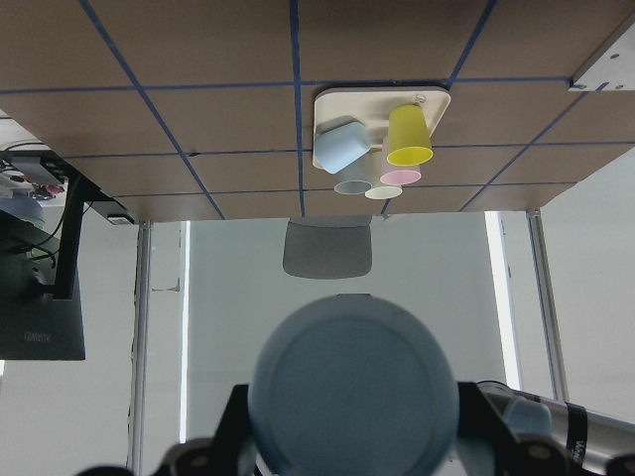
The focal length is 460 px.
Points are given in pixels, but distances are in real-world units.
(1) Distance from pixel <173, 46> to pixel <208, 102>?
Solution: 143 mm
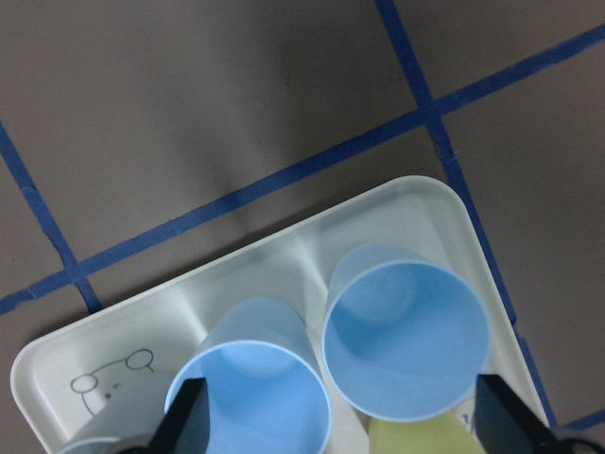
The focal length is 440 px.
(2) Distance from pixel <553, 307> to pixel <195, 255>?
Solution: 235 mm
